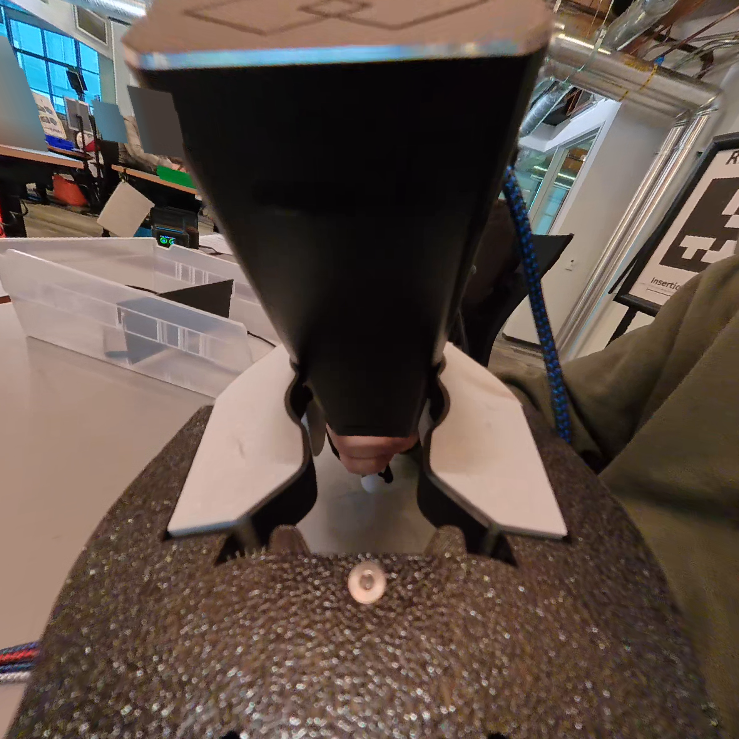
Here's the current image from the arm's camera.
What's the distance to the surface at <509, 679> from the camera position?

Around 1.6 in

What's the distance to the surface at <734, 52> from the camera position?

Around 102.4 in

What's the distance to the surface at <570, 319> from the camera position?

Around 142.6 in

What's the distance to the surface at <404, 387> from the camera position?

Around 4.4 in

